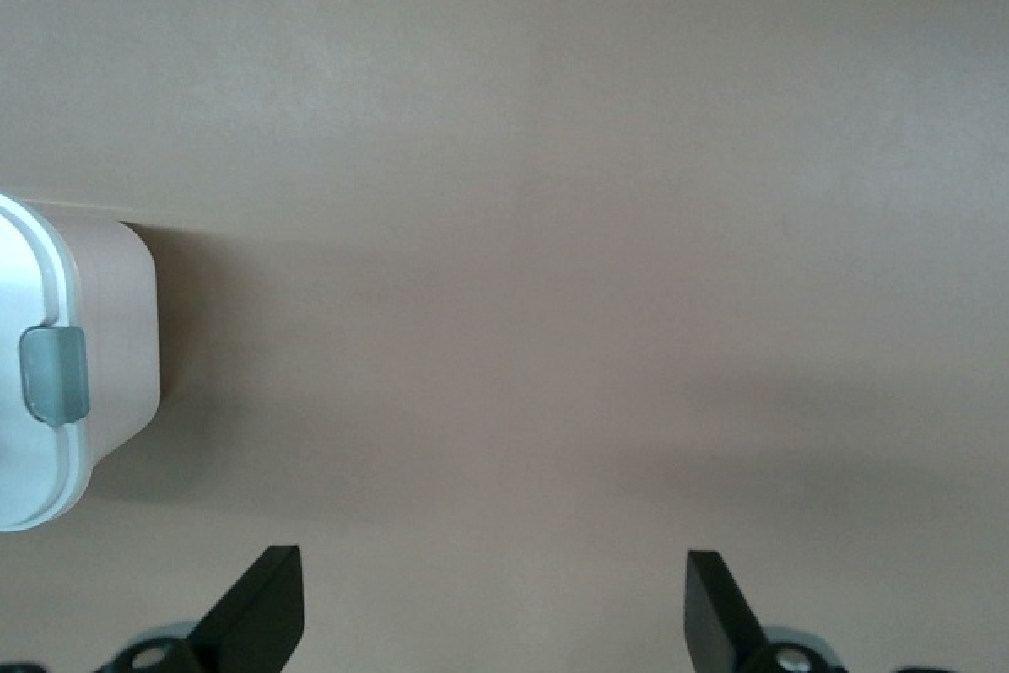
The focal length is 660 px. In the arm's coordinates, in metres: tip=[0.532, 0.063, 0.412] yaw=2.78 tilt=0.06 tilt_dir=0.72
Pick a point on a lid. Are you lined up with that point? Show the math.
Lid: at (46, 466)
Spot straight below the gripper: (540, 317)
Offset right in the image ≈ -0.326 m
Offset up in the image ≈ -0.073 m
Image right, in the arm's axes = (cos(yaw), sin(yaw)) = (cos(2.78), sin(2.78)) = (-0.935, 0.354)
Image up, in the arm's axes = (-sin(yaw), cos(yaw)) = (-0.354, -0.935)
Move = offset right × image right + offset up × image up = -0.326 × (-0.935, 0.354) + (-0.073) × (-0.354, -0.935) = (0.331, -0.047) m
New position = tip + move = (0.532, 0.063) + (0.331, -0.047) = (0.863, 0.016) m
Length of the move = √(0.331² + (-0.047)²) = 0.334 m
Lined up (within 0.02 m)? 0.334 ≥ 0.02, so no
